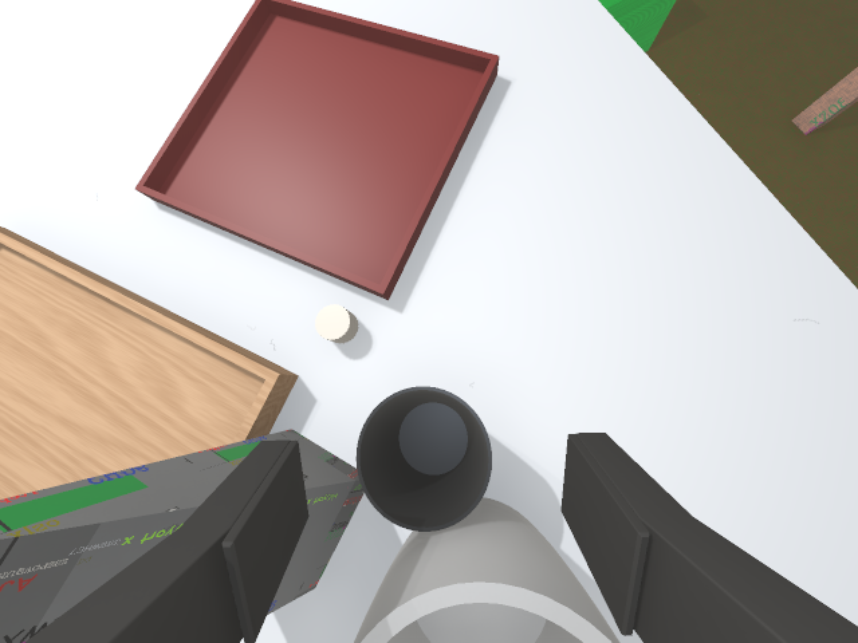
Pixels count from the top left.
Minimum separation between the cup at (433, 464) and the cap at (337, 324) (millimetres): 46 mm
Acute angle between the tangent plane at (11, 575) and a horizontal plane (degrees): 71°
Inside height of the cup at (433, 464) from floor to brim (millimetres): 42 mm
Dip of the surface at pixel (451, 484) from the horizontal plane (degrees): 80°
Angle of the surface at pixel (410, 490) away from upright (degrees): 9°
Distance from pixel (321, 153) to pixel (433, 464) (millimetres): 186 mm
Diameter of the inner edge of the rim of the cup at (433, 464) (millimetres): 45 mm
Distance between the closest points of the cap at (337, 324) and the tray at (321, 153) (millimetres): 14 mm
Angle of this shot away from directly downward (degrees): 13°
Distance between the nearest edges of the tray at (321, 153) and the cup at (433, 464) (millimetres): 54 mm
